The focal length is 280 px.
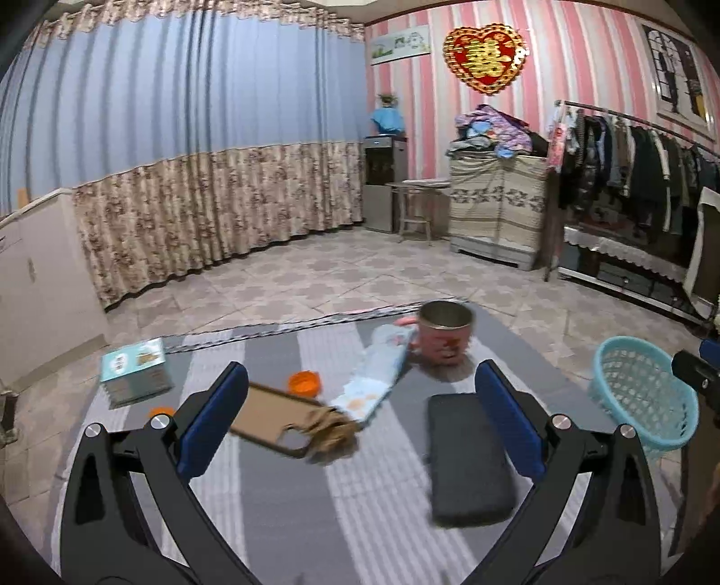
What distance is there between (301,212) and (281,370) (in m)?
2.45

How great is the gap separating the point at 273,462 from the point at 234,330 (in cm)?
26.2

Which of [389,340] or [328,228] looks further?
[328,228]

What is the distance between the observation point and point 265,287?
5.675 ft

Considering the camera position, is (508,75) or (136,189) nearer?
(136,189)

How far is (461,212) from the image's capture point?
2057mm

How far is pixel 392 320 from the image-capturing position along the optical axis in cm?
45.0

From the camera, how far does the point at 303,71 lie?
6.723 ft

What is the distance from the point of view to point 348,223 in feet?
9.82

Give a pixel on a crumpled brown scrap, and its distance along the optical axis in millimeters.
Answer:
[333,434], 232 millimeters

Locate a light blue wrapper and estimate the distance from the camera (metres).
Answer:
[383, 374], 0.331 metres

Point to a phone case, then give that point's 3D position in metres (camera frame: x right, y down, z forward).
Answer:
[275, 421], at (-0.093, 0.148, 0.271)

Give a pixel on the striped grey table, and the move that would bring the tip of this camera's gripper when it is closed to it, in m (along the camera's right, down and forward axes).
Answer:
[288,509], offset (-0.061, 0.159, 0.048)

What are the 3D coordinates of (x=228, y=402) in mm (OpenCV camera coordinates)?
(-47, 42, 86)

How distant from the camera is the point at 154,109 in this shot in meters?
1.29

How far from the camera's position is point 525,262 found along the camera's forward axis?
6.011 feet

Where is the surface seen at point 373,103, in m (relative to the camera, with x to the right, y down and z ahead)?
(0.161, -2.083, 2.679)

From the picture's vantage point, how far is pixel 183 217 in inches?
70.19

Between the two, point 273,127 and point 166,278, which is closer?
point 166,278

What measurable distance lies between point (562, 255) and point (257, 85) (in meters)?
2.84

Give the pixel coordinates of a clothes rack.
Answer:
[639,180]

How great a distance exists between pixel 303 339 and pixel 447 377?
0.22 meters

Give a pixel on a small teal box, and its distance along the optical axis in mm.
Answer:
[135, 371], 265 mm
